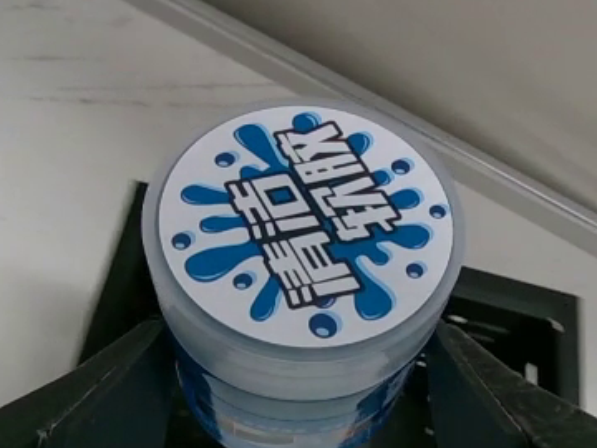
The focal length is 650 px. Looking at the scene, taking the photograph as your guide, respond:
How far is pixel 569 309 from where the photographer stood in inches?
10.31

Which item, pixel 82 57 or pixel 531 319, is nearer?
pixel 531 319

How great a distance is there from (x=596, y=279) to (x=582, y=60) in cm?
14.9

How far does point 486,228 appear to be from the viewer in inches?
17.14

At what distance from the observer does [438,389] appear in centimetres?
13.3

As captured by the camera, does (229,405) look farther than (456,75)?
No

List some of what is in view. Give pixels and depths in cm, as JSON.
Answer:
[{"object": "round tub", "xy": [305, 233], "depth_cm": 12.1}, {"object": "black box", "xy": [521, 332], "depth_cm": 26.3}]

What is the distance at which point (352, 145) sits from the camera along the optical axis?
0.447 ft

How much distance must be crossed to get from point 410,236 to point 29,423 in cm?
7.1

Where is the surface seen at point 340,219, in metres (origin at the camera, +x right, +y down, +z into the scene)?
(0.008, -0.001, 0.124)

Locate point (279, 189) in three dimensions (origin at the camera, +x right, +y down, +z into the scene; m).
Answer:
(-0.004, -0.006, 0.128)

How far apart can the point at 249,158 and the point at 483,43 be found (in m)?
0.33

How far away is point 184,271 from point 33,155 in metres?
0.31

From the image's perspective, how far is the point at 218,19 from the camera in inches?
19.18

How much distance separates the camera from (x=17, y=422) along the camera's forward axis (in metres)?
0.09

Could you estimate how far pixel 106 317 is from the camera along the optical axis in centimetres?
22.2

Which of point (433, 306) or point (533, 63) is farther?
point (533, 63)

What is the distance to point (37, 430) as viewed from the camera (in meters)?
0.09
